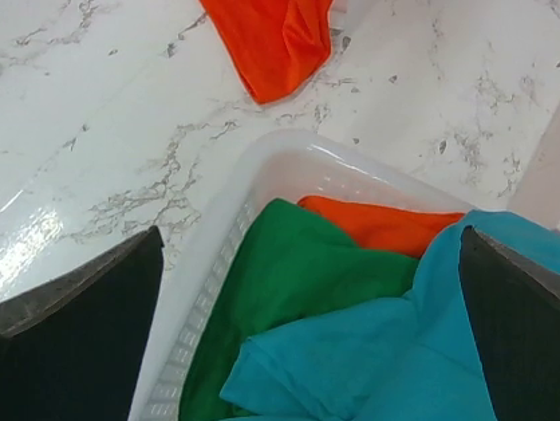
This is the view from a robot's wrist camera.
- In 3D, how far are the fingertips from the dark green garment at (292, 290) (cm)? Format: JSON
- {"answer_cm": 17.5}
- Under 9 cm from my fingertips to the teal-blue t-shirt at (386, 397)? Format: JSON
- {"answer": false}
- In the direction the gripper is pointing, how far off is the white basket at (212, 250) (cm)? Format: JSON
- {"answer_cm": 7.5}
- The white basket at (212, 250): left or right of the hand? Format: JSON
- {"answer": "left"}
